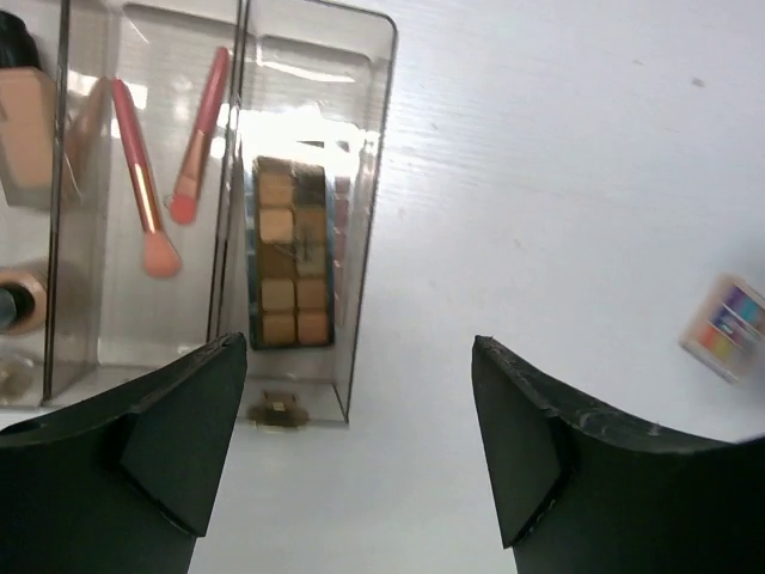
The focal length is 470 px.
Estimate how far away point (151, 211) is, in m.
0.282
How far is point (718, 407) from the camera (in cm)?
40.3
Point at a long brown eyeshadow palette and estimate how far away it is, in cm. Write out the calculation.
Pixel: (291, 263)
Endpoints: (291, 162), (291, 347)
Size in pixels = 347 - 162 = 185 px
Physical size ≈ 11.1 cm
Distance from the camera = focal length · physical size / size in pixels = 470 · 11.1 / 185 = 28.2 cm
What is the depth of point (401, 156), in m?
0.316
